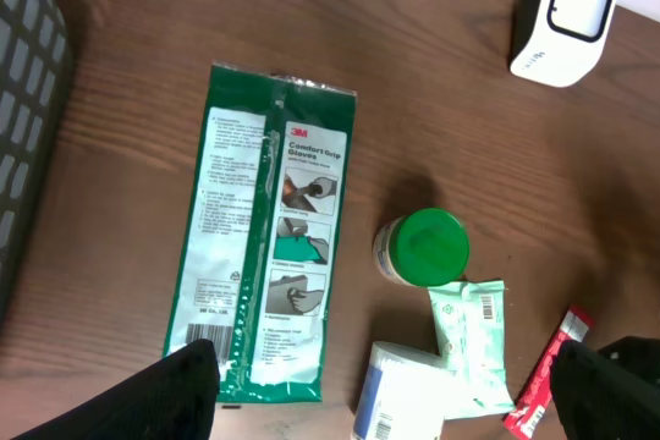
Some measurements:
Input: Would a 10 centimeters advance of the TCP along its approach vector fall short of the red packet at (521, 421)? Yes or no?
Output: yes
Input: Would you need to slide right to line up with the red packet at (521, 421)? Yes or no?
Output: yes
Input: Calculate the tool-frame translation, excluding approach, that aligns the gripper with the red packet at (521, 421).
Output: right by 14.6 centimeters / down by 30.3 centimeters
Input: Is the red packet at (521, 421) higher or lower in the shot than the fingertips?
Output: lower
